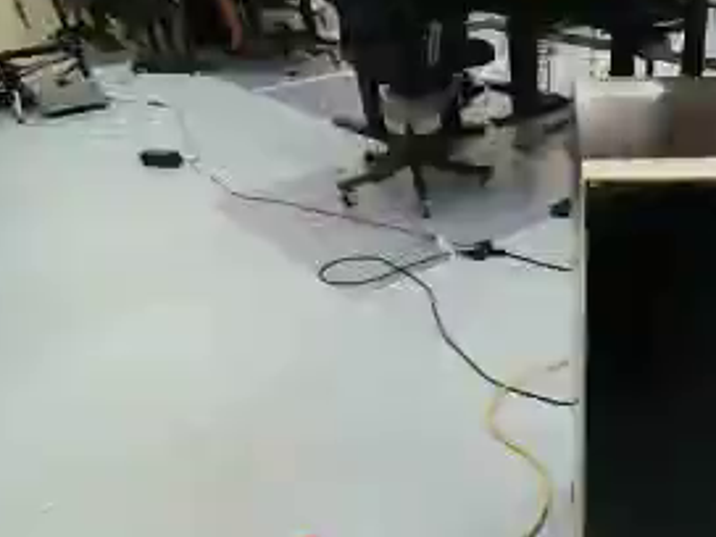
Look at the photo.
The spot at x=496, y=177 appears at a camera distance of 2.9 metres.
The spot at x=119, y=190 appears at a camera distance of 3.3 metres.
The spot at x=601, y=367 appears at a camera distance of 0.6 metres.
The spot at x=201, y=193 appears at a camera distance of 3.1 metres.
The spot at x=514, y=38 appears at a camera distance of 3.7 metres.
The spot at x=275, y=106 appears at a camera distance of 4.4 metres.
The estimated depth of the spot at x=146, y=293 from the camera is 2.4 metres.
